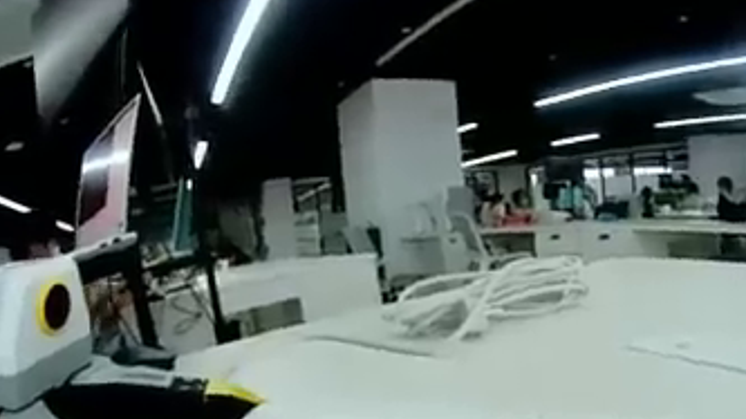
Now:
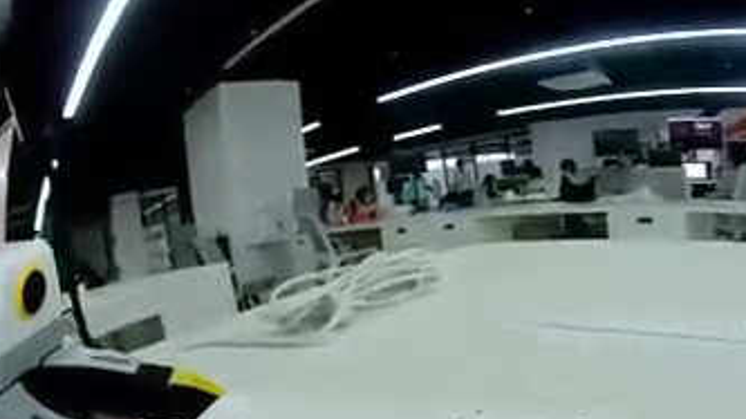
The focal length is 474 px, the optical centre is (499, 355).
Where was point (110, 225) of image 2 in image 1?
[261, 207]
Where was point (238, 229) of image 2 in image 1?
[390, 222]
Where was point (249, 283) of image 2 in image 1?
[399, 276]
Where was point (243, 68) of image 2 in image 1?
[396, 65]
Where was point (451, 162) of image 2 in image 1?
[608, 172]
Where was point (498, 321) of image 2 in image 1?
[647, 349]
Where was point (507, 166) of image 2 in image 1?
[664, 180]
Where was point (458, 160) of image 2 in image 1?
[615, 170]
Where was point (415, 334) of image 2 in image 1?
[552, 355]
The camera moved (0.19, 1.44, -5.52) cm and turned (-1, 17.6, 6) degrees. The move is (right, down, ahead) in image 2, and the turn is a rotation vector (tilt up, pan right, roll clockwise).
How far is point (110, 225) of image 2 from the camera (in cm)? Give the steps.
Same point in image 1: (261, 207)
Lens distortion: too large to triangulate
Depth by eye ≈ 399.9 cm
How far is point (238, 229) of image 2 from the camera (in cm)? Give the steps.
Same point in image 1: (390, 222)
Lens distortion: too large to triangulate
Depth by eye ≈ 387.1 cm
